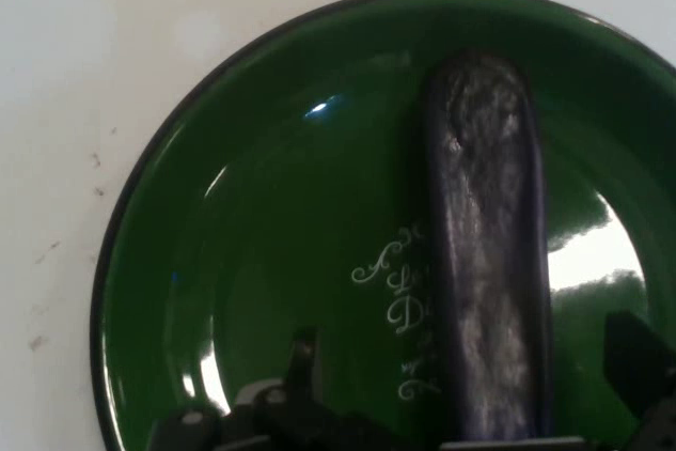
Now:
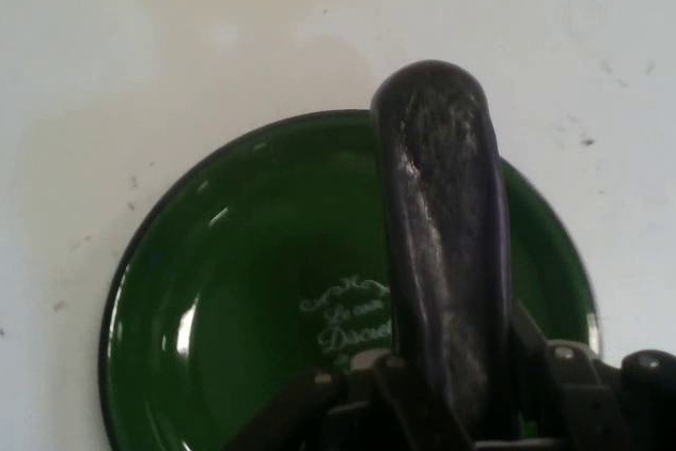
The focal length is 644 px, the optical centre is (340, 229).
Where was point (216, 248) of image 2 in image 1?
[223, 224]
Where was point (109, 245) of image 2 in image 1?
[83, 249]
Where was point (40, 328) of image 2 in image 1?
[18, 376]
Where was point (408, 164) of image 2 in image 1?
moved
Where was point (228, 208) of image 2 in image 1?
[227, 169]
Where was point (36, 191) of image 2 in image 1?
out of view
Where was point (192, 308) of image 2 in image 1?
[210, 310]
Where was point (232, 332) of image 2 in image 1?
[270, 332]
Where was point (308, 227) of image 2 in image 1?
[339, 170]
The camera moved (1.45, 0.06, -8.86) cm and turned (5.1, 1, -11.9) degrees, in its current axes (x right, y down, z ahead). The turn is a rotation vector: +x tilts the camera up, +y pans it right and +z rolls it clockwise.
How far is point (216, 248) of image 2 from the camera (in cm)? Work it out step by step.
Match in image 1: (223, 224)
Lens distortion: small
With the camera's turn undone = (223, 224) rotated by (-5.1, -1, 11.9) degrees = (209, 256)
Shift in y = 256 - 248 = 8 px, too small to triangulate
Estimated depth ≈ 33.0 cm
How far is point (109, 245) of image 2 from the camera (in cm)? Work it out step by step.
Match in image 1: (83, 249)
Lens distortion: small
With the camera's turn undone = (83, 249) rotated by (-5.1, -1, 11.9) degrees = (65, 251)
Shift in x = 65 - 109 = -44 px
Pixels from centre = 65 - 340 = -275 px
Depth = (focal length * move right - pixels from centre * move ahead) / shift = (644 * 1.45 - (-275) * (-8.86)) / (-44) = (933.8 - 2436.5) / (-44) = -1502.7 / (-44) = 34.2 cm
